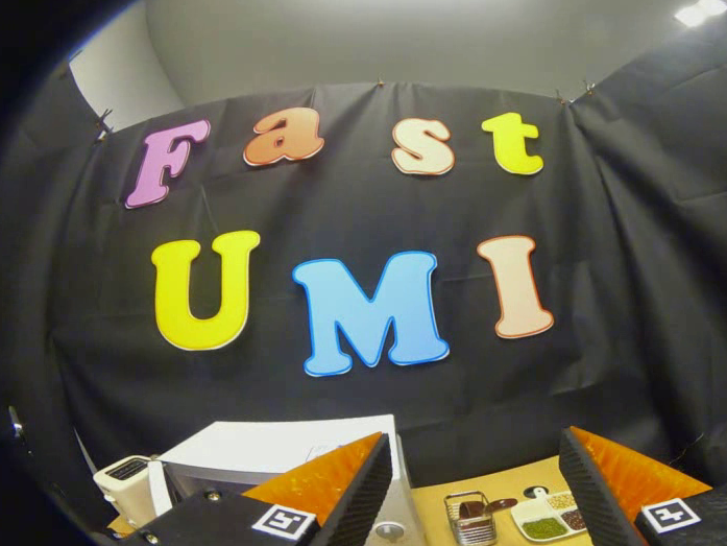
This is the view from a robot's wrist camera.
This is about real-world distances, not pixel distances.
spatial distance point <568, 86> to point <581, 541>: 1609 millimeters
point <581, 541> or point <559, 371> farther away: point <559, 371>
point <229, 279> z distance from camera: 778 millimeters
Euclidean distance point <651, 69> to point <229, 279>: 1290 millimeters
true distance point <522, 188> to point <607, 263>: 354 millimeters
